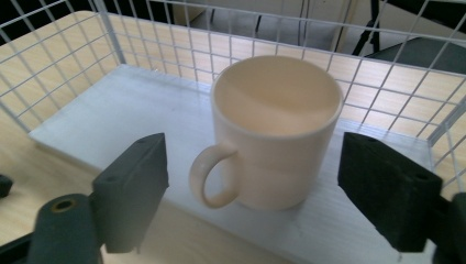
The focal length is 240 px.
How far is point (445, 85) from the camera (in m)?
0.31
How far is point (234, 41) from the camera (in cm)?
41.3
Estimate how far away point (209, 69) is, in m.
0.35
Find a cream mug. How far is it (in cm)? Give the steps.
Location: (277, 98)
Edge pixels: (248, 205), (287, 57)
Size in pixels = √((287 − 248)² + (205 − 57)²) = 153 px
True size ≈ 11.1 cm
Distance = focal length × true size / size in pixels = 240 × 11.1 / 153 = 17.4 cm
